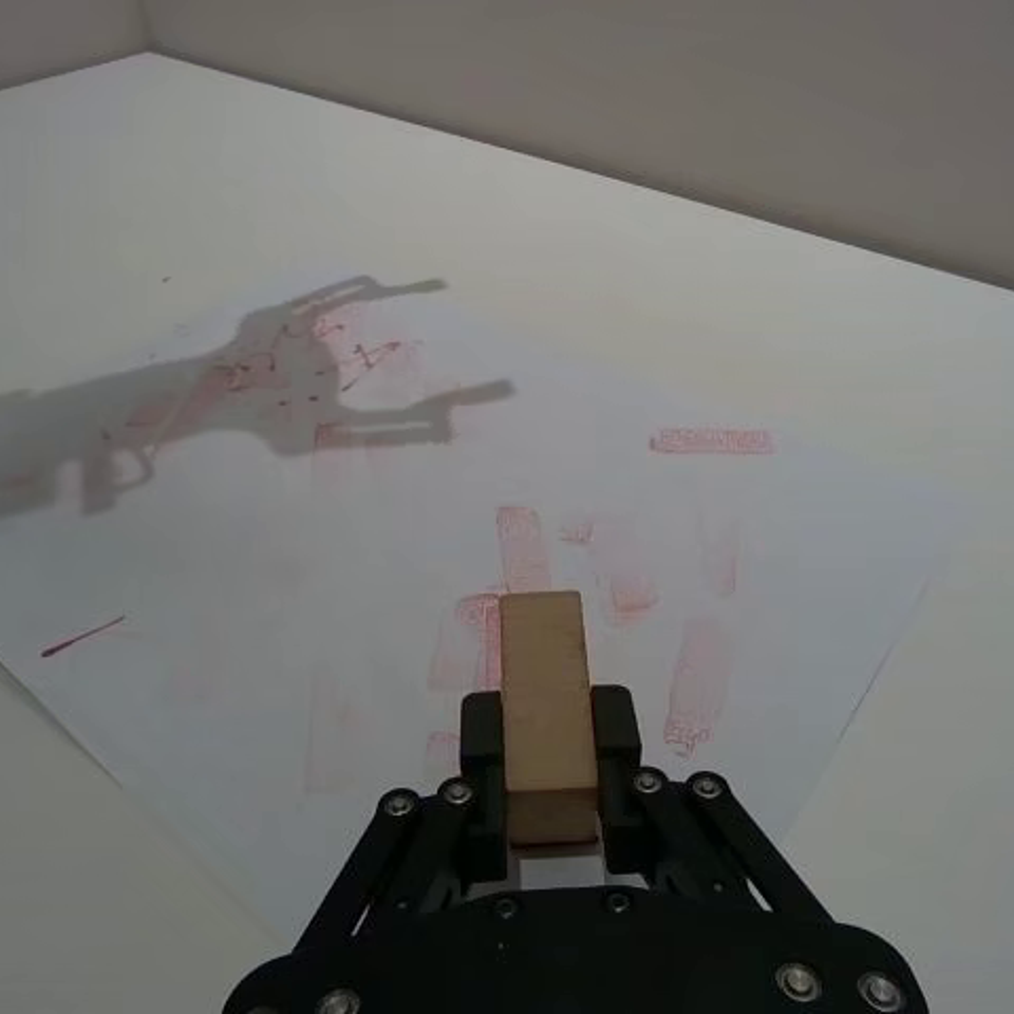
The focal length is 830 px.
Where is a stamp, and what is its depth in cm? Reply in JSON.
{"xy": [543, 677], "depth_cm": 16.7}
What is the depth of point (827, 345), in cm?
28.8
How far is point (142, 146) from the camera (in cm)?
49.6
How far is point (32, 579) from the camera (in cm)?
24.3
